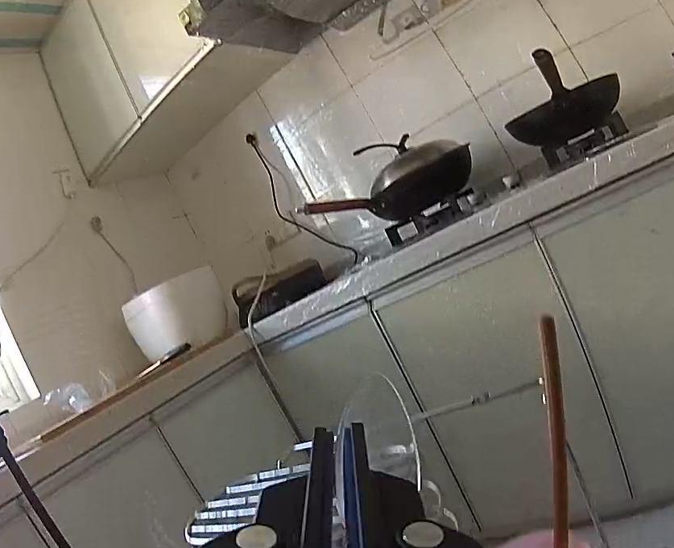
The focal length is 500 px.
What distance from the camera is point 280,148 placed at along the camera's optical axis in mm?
1740

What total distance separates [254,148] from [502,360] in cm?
123.8

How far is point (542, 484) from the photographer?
0.975 meters

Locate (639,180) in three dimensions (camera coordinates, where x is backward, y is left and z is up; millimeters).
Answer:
(-743, -526, 175)

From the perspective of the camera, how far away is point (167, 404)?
3.321 feet

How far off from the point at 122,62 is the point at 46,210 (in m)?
0.574

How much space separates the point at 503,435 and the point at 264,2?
1.306 meters

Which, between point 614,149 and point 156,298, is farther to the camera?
point 156,298

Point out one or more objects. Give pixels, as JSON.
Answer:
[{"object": "clear plastic spoon", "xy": [383, 422]}, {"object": "brown chopstick", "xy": [554, 438]}, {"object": "wire rack", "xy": [230, 503]}]

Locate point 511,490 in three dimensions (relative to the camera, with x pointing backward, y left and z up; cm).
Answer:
(-101.5, -40.5, -49.1)

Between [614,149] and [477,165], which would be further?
[477,165]

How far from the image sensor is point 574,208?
2.678ft

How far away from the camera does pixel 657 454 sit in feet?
2.715

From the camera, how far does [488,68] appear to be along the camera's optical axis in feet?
4.368

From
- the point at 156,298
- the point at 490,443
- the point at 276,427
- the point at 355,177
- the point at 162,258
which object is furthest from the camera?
the point at 162,258

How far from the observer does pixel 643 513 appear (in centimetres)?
86.5

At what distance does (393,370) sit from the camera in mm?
1087

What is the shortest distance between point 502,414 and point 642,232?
476 mm
